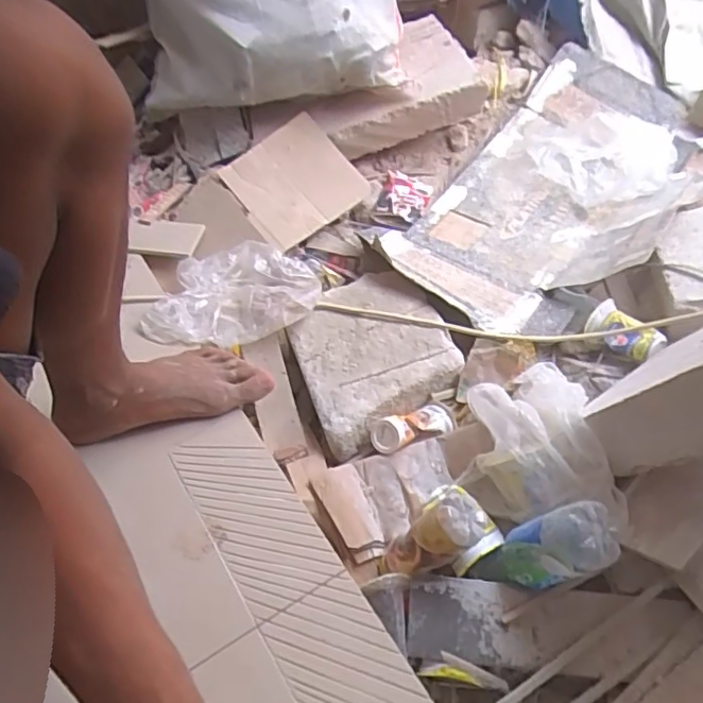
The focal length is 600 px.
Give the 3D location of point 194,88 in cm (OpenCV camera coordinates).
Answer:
(-26.4, -44.3, 101.2)

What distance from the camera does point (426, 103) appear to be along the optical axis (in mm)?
987

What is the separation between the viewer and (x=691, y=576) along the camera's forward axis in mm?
547

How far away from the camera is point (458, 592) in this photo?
2.011 ft

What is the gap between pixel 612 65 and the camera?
1094 millimetres

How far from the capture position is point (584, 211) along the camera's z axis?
0.990m

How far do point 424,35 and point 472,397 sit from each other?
68.0 centimetres

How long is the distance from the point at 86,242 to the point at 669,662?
0.620 metres

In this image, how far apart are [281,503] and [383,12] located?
2.475 ft

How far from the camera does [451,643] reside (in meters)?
0.594

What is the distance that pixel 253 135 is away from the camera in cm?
104.4

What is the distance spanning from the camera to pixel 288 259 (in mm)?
922

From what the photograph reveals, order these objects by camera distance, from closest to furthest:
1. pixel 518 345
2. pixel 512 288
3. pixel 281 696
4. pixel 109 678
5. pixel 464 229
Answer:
pixel 109 678 → pixel 281 696 → pixel 518 345 → pixel 512 288 → pixel 464 229

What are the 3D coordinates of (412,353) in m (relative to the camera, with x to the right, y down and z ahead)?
(0.079, 0.002, 0.781)

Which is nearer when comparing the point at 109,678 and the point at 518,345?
the point at 109,678

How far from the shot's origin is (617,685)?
55.9 cm

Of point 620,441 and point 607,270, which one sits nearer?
point 620,441

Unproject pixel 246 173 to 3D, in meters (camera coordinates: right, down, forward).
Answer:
(-0.174, -0.295, 0.997)

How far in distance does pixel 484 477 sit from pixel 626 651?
0.210 metres

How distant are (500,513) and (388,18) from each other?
0.764m

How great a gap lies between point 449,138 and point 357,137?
18.8cm

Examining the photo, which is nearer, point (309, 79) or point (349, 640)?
point (349, 640)

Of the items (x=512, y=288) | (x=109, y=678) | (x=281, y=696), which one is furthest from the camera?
(x=512, y=288)
